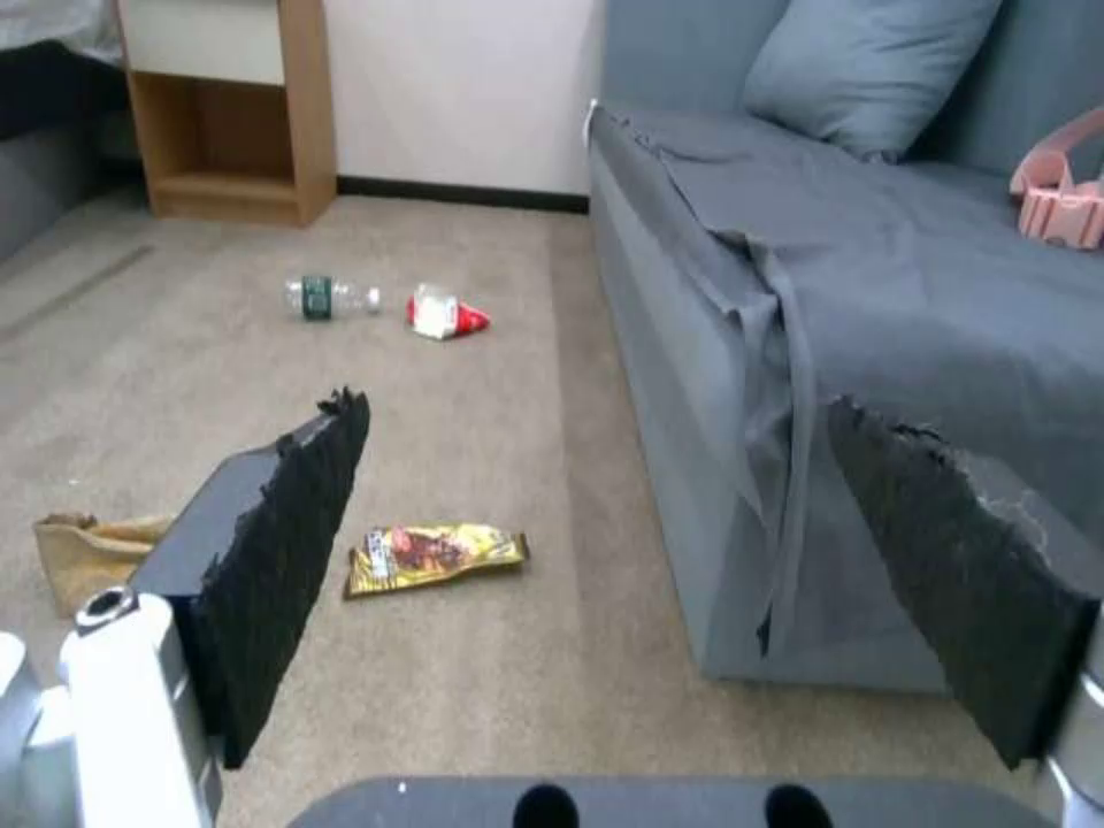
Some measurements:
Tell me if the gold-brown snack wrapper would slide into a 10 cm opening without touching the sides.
yes
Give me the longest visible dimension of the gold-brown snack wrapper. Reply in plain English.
The estimated length of the gold-brown snack wrapper is 19.6 cm.
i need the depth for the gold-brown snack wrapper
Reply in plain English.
The distance from the camera to the gold-brown snack wrapper is 63.6 cm.
